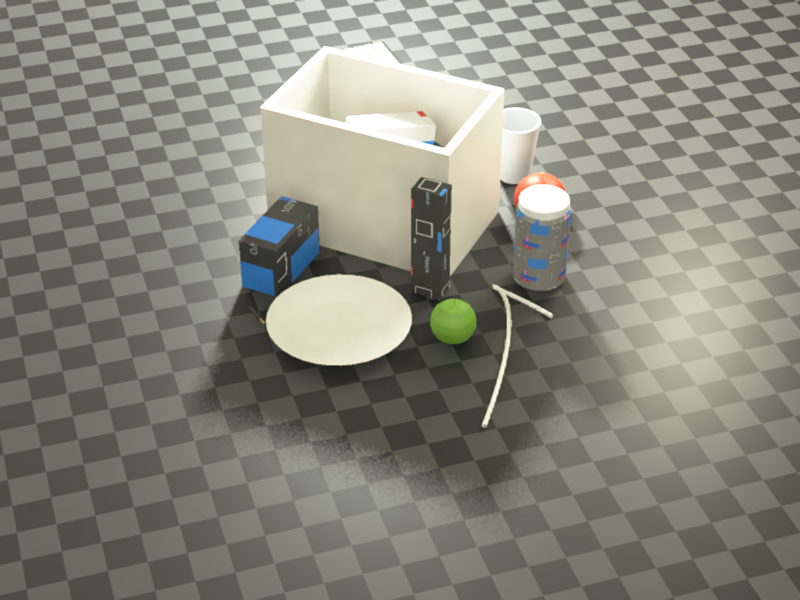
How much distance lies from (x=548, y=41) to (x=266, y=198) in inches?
30.19

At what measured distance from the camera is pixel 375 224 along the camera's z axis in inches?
92.57

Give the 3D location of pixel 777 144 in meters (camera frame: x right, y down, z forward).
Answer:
(0.627, -0.258, 2.649)

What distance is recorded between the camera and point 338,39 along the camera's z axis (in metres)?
2.94

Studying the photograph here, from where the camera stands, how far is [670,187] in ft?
8.36

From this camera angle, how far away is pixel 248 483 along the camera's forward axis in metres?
2.02

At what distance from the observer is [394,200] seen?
7.575 ft

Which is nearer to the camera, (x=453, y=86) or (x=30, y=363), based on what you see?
(x=30, y=363)

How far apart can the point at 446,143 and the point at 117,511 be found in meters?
0.81

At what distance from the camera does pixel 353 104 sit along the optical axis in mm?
2486

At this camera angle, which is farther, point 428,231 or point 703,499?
point 428,231

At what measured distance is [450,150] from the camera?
2.23 metres

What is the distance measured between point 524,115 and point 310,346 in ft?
1.90

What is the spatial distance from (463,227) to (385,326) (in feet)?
0.69

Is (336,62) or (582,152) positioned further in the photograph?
(582,152)

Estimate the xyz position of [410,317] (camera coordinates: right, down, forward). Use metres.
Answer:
(0.015, 0.025, 2.254)

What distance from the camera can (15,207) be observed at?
250.6 cm
